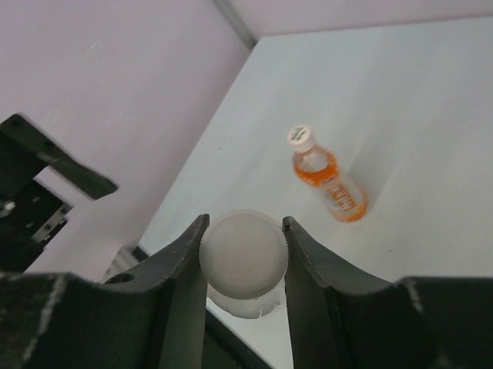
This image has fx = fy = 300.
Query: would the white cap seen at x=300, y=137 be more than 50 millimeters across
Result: no
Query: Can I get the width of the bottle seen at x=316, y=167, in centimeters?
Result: 4.2 centimeters
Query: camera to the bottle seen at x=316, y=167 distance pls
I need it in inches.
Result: 14.6 inches
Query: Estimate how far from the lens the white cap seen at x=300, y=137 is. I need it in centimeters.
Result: 35.2 centimeters
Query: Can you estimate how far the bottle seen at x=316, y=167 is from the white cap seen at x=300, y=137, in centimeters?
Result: 4.4 centimeters
